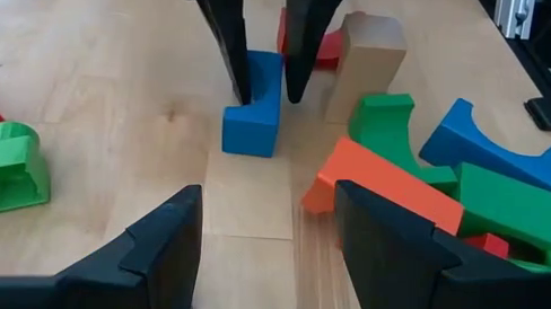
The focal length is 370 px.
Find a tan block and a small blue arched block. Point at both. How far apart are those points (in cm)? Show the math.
Tan block: at (367, 64), depth: about 19.3 cm
Small blue arched block: at (247, 133), depth: about 19.9 cm
Offset across the image: about 7.3 cm
Depth offset = 19.9 - 19.3 = 0.6 cm
Total distance = sqrt(offset across the image^2 + depth offset^2) = sqrt(7.3^2 + 0.6^2) = 7.3 cm
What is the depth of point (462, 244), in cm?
6.6
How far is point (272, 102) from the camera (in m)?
0.20
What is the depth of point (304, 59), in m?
0.20
